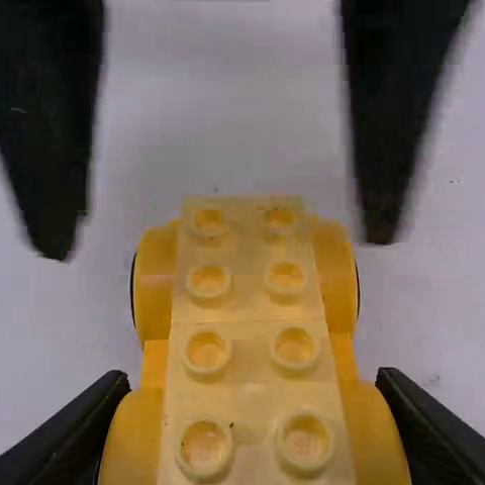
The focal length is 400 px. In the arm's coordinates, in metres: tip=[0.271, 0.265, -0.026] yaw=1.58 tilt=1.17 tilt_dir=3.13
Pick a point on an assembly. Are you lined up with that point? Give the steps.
Assembly: pixel (253, 349)
Going straight down, the gripper lands at: (257, 392)
Gap right in the picture ≈ -0.001 m
Gap up in the picture ≈ -0.003 m
Picture right, in the arm's axes = (cos(yaw), sin(yaw)) = (cos(1.58), sin(1.58)) = (-0.009, 1.000)
Picture up, in the arm's axes = (-sin(yaw), cos(yaw)) = (-1.000, -0.009)
Move = gap right · picture right + gap up · picture up = -0.001 · (-0.009, 1.000) + (-0.003) · (-1.000, -0.009) = (0.003, -0.001) m
Goal = tip + move = (0.271, 0.265) + (0.003, -0.001) = (0.274, 0.264) m
Distance to move = √(0.003² + (-0.001)²) = 0.003 m
Lined up (within 0.02 m)? 0.003 < 0.02, so yes
